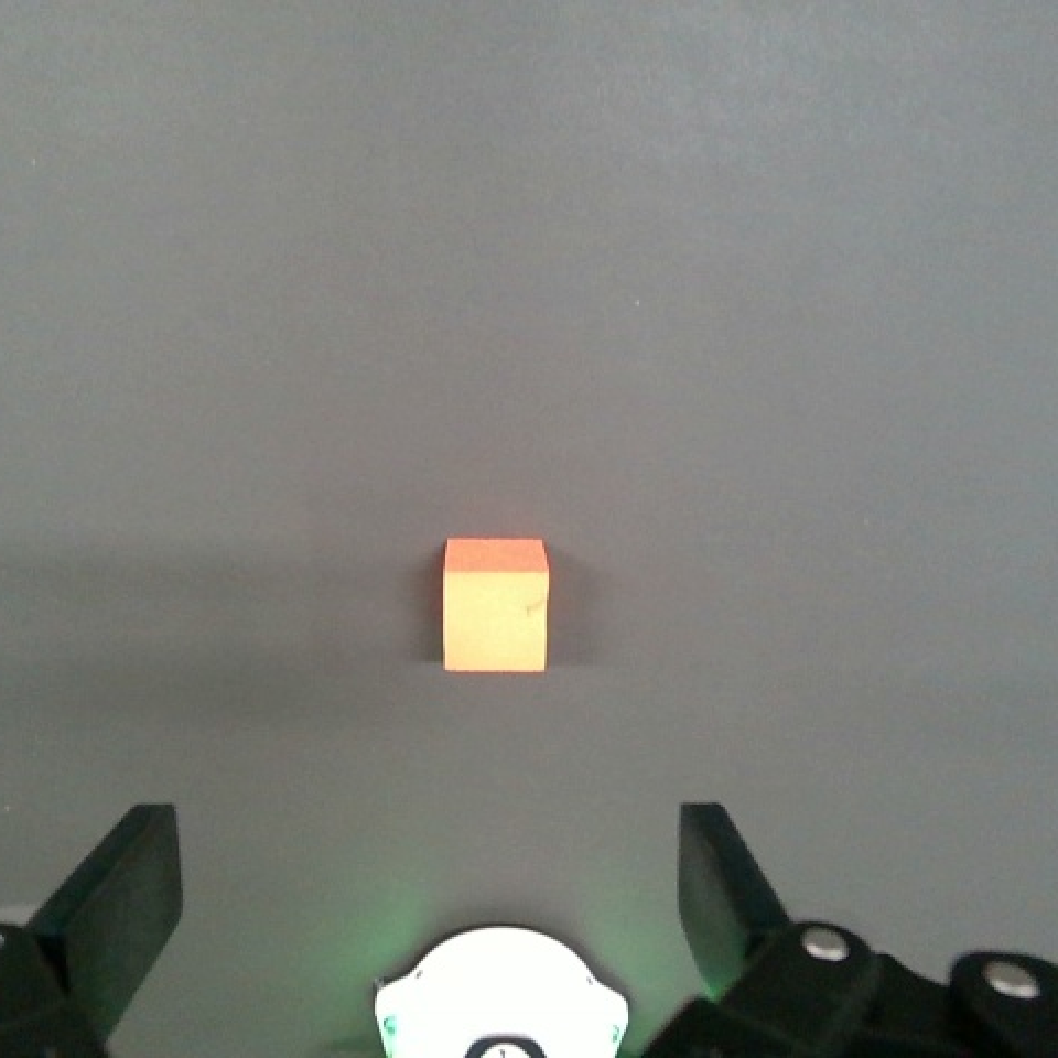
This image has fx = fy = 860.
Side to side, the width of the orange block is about 2.4 inches.
